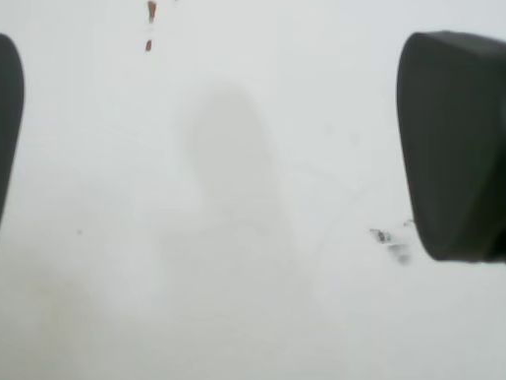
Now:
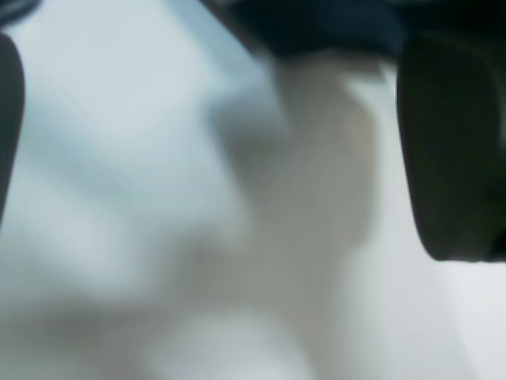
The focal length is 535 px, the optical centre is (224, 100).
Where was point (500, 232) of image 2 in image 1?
on the gripper
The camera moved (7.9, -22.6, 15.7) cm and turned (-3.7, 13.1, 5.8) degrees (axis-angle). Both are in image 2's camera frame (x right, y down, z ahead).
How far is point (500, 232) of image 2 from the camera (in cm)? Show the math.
Match in image 1: it moves with the camera, so can't triangulate
Depth ~ 7.7 cm
